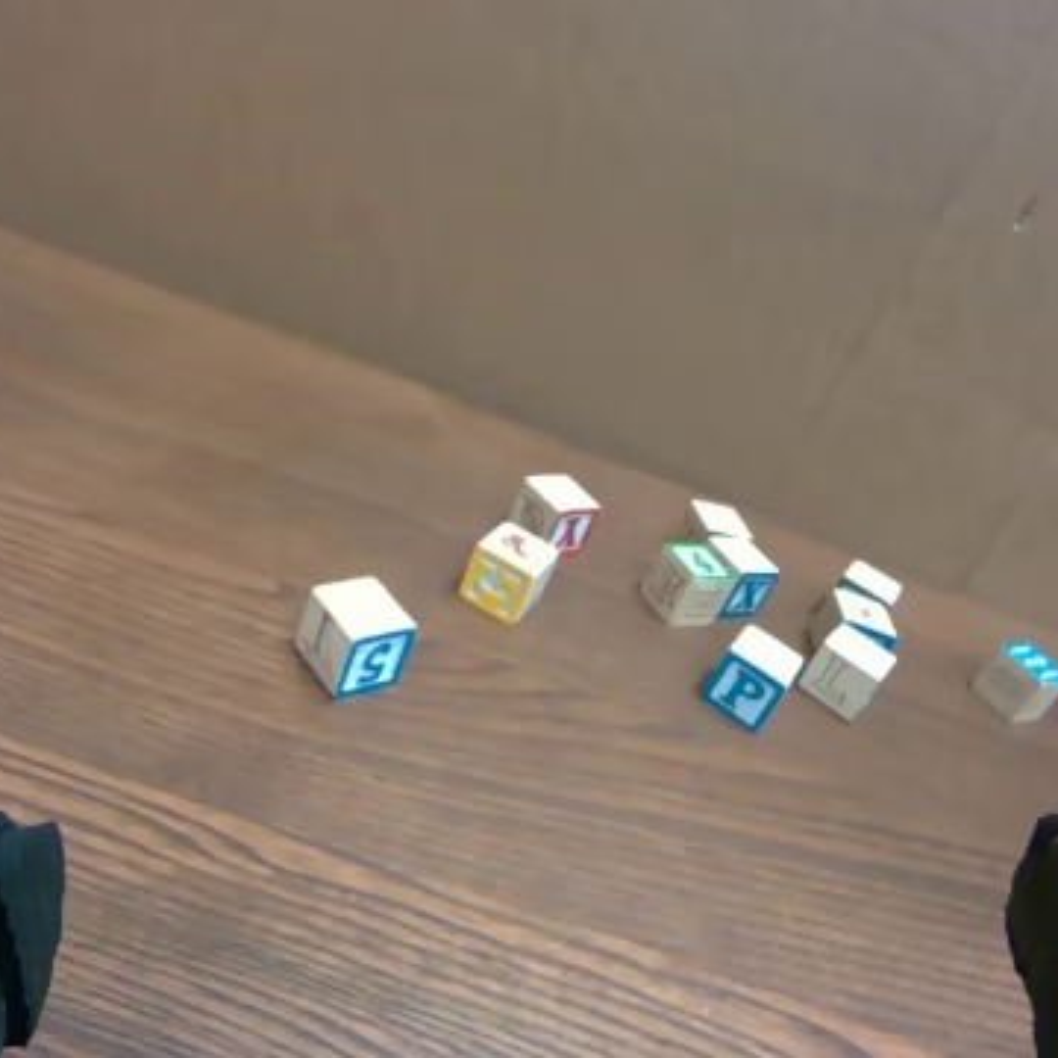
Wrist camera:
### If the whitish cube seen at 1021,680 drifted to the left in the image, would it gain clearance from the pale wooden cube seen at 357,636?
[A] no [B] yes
A

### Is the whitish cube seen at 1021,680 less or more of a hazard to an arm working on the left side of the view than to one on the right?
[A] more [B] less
B

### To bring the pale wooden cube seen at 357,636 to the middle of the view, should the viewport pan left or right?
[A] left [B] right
A

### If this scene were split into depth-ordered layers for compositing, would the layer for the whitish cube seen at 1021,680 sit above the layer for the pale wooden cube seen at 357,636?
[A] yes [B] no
B

